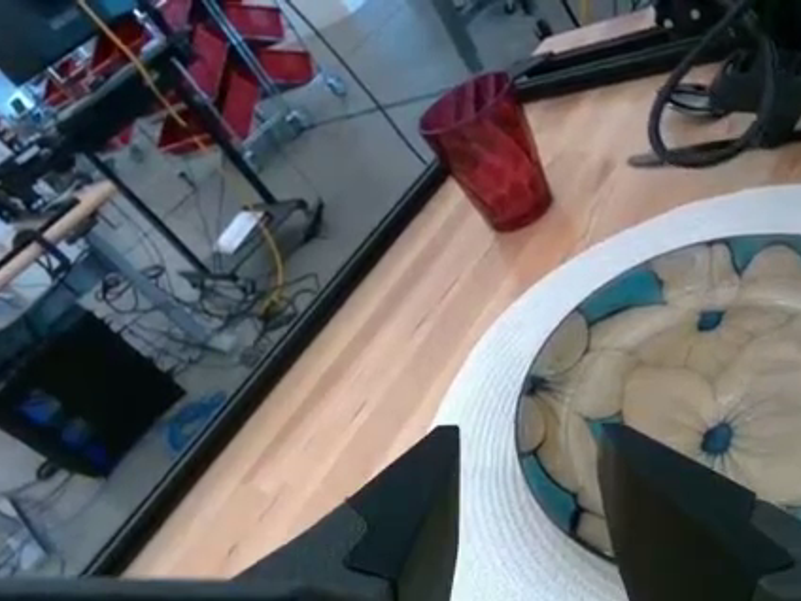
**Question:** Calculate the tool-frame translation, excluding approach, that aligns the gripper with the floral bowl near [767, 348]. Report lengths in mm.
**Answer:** 146mm right, 56mm down.

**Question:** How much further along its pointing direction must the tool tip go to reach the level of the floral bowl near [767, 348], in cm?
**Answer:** 21.0cm.

